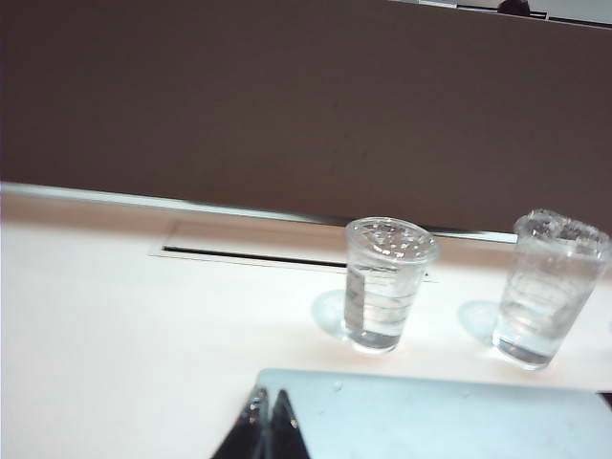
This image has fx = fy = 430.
Query: Estimate the depth separation of the spot at pixel 231,300 relative to the coffee cup at 387,283. Measure in inches.
Result: 4.1
Query: In this image, which is closer: the spot at pixel 244,114 or the spot at pixel 596,394?
Result: spot at pixel 596,394
Query: The spot at pixel 192,227 or the spot at pixel 460,437: which one is farther away from the camera?
Result: spot at pixel 192,227
Query: Find the distance between the spot at pixel 49,56 and the coffee cup at 387,283. Measure in inches.
Result: 22.6
